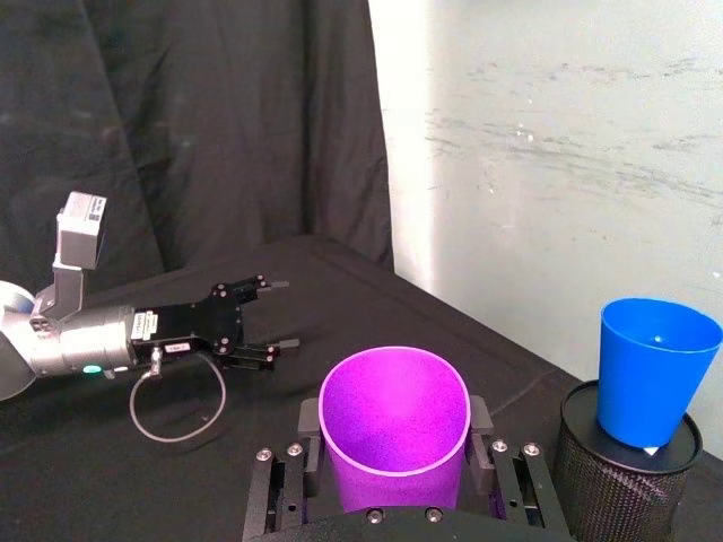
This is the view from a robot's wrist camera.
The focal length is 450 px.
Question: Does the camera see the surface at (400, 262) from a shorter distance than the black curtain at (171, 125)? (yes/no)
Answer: No

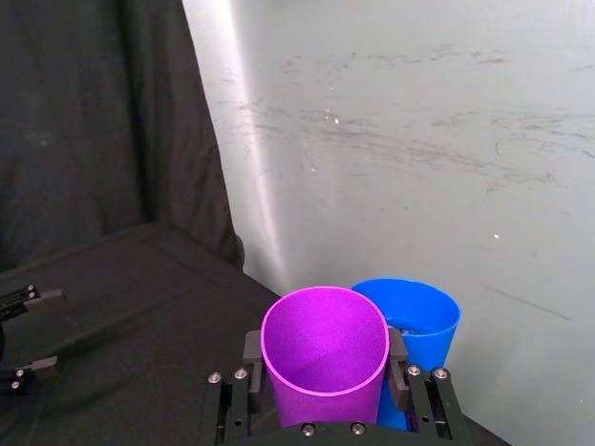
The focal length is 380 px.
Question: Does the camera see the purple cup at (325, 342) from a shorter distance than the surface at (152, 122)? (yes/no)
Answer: Yes

